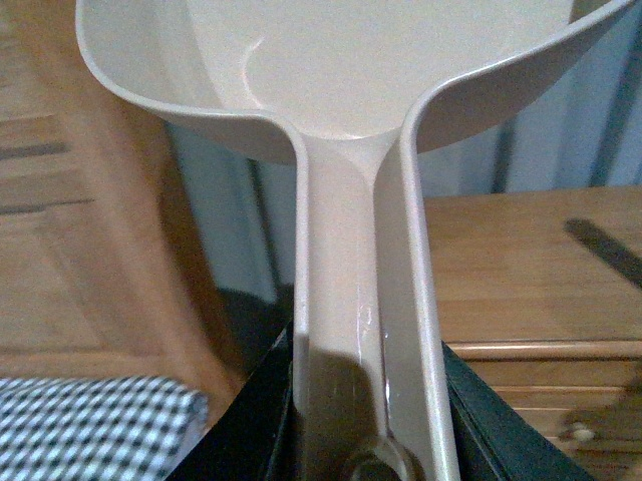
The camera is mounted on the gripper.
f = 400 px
lens-to-checked cloth at (x=90, y=427) distance: 44.5 cm.
the spot at pixel (x=563, y=267) camera range: 59.1 cm.
closer one (the wooden panel at (x=80, y=251), the nightstand at (x=521, y=261)): The wooden panel.
the spot at pixel (x=557, y=251) camera depth: 62.7 cm.
the pinkish-beige dustpan at (x=352, y=281) distance to camera: 9.6 cm.
true distance the pinkish-beige dustpan at (x=352, y=281) to the checked cloth at (x=90, y=427): 48.1 cm.
